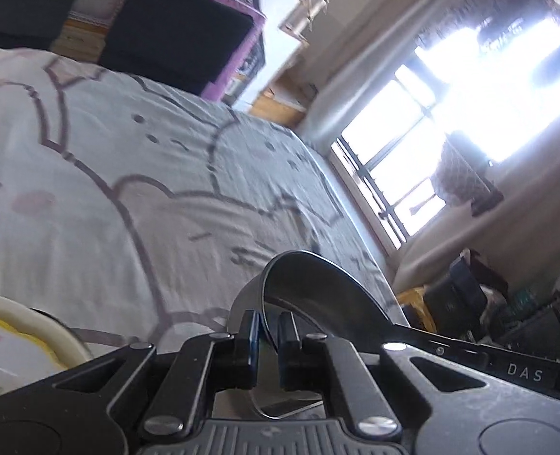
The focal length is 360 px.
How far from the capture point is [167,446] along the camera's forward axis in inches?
2.03

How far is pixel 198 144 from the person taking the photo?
0.551 metres

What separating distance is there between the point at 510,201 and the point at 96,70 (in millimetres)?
2238

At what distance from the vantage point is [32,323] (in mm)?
185

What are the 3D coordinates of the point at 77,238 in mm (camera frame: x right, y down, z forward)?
(-197, 10, 317)

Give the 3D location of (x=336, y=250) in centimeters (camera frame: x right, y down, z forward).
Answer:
(9.6, 3.9, 61.3)

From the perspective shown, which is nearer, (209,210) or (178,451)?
(178,451)

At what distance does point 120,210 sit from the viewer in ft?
1.226

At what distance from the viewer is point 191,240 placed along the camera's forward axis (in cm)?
41.7

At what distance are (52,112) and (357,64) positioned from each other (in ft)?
9.024

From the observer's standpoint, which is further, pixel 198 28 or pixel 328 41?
pixel 328 41

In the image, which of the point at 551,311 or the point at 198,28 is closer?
the point at 198,28

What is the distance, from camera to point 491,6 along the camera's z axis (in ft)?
5.077

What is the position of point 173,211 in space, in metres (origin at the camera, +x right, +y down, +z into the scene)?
(-0.130, -0.020, 0.428)

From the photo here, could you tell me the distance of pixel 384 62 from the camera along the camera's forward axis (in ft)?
8.583

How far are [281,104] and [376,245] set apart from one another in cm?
130.2

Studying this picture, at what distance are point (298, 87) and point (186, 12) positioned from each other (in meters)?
2.374

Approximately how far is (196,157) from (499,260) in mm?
2210

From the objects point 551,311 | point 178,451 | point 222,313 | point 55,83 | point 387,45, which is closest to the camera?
point 178,451

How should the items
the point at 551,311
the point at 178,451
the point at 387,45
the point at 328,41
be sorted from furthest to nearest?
the point at 328,41 → the point at 387,45 → the point at 551,311 → the point at 178,451

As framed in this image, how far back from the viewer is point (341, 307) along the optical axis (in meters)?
0.224

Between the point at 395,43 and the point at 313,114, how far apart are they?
2.988 ft

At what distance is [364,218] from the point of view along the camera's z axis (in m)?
2.822
